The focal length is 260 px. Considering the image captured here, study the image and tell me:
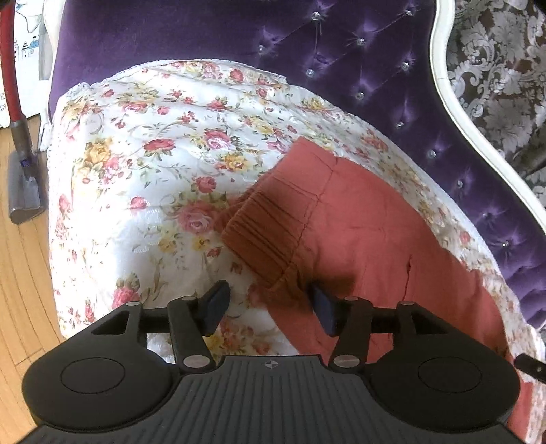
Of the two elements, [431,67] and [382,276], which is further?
[431,67]

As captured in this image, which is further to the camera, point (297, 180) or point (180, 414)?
point (297, 180)

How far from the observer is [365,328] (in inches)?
3.01

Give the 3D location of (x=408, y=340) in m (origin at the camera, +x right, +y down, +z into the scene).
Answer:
(0.041, 0.033, 0.064)

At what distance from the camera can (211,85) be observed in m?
0.26

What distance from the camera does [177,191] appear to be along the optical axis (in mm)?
178

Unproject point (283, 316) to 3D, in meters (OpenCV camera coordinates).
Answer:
(0.007, 0.052, 0.147)

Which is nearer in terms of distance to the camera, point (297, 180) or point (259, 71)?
point (297, 180)

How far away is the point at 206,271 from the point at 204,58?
33.8 centimetres

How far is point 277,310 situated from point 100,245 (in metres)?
0.12

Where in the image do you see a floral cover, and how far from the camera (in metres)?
(143,163), 0.175 metres

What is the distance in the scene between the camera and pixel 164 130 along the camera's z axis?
0.20m

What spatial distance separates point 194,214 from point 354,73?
0.44 metres

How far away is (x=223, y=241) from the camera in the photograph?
16.5 centimetres

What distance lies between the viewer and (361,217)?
0.616ft

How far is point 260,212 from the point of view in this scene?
170mm

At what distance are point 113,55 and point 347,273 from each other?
13.64 inches

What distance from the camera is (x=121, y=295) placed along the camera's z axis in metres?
0.13
